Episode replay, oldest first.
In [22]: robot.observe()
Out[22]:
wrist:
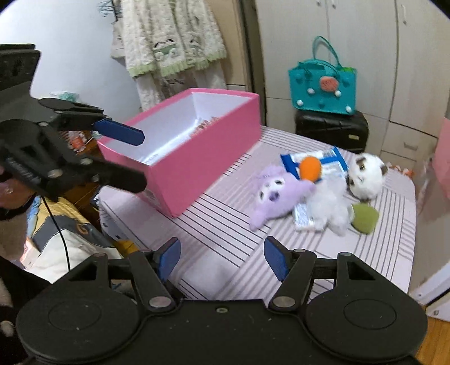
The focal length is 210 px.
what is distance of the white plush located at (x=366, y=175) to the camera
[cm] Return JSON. {"value_cm": 25.6}
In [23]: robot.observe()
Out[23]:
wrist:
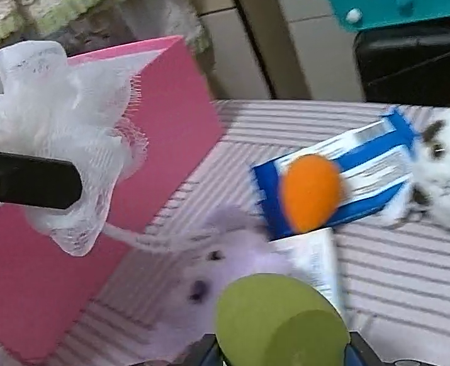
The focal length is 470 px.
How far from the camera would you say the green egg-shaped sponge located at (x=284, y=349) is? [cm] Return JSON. {"value_cm": 12.8}
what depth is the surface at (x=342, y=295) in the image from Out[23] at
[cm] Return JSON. {"value_cm": 25.3}
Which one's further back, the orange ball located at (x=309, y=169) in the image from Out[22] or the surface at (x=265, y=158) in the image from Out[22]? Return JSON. {"value": "surface at (x=265, y=158) in the image from Out[22]"}
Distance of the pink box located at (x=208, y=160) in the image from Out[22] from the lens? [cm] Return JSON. {"value_cm": 33.8}
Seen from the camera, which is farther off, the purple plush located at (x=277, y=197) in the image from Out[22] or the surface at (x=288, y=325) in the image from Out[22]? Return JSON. {"value": "purple plush located at (x=277, y=197) in the image from Out[22]"}
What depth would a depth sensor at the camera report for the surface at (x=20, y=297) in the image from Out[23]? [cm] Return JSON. {"value_cm": 29.3}
